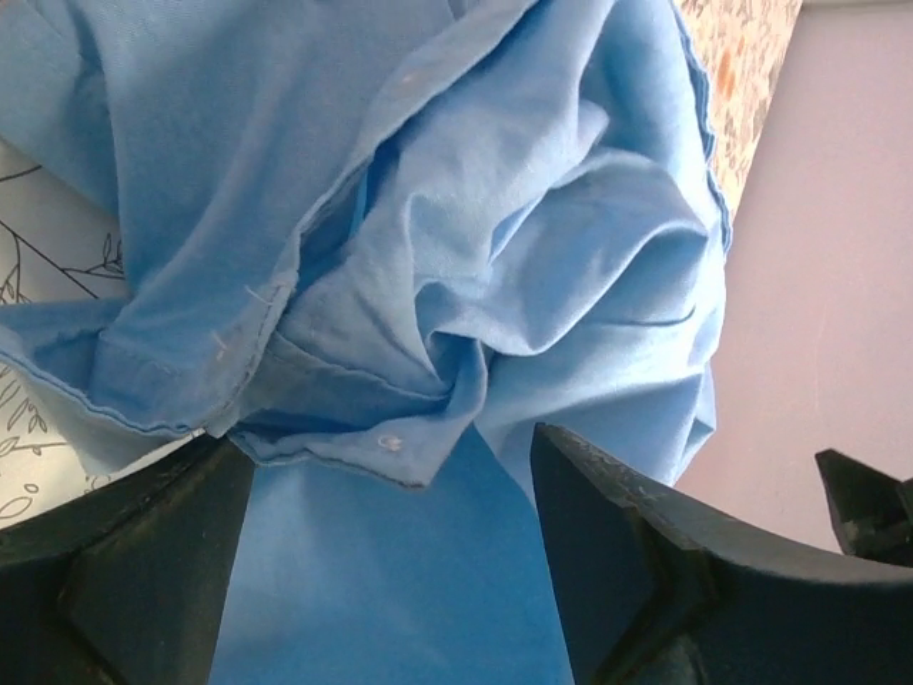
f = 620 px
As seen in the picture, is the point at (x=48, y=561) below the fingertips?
yes
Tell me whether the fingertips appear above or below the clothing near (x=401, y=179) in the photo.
below
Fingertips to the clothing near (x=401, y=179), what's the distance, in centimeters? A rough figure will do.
about 6 centimetres
